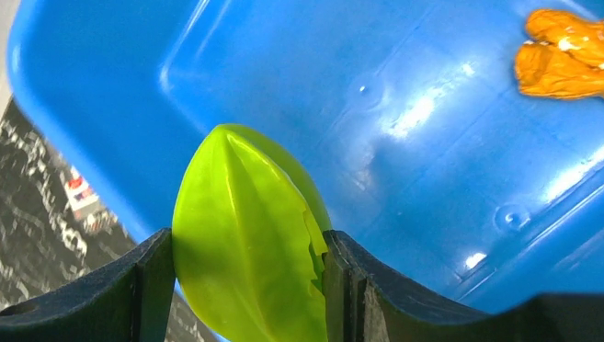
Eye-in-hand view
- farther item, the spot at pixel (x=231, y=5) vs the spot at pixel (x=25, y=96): the spot at pixel (x=231, y=5)
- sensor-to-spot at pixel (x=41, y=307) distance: 70 mm
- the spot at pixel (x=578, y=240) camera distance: 257 mm
